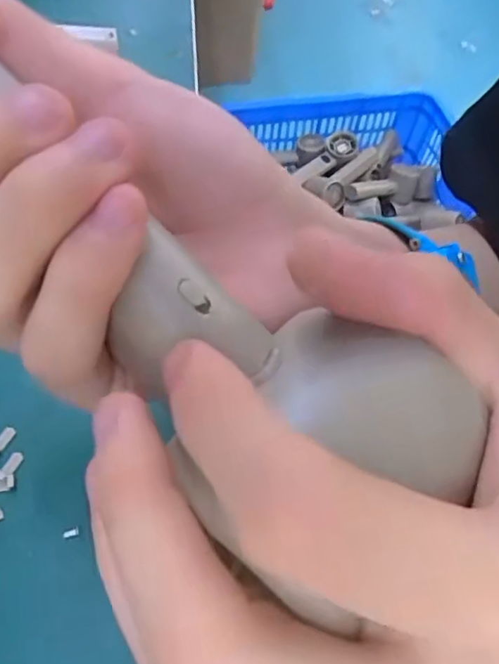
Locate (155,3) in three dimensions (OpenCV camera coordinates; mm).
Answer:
(-66, -227, 386)

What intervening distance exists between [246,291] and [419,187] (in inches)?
38.90

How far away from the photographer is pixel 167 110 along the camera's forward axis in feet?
0.478

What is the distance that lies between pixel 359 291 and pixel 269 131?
1.018 metres

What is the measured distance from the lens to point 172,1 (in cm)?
38.8

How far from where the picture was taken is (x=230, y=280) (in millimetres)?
151

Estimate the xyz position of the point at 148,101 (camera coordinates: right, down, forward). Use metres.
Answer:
(-0.027, -0.059, 0.144)

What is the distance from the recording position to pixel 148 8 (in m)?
0.382

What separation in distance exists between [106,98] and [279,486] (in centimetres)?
11.1

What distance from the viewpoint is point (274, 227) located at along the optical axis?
0.503 feet

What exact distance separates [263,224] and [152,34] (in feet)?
0.919

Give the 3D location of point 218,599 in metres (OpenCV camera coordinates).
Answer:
(-0.005, 0.038, 0.080)

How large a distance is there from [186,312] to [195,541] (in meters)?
0.046

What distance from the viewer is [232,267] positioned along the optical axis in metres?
0.151

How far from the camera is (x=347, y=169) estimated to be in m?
1.013

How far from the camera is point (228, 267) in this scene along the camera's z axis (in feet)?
0.495

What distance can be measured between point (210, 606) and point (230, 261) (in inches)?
3.63

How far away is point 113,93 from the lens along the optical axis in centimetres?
14.1
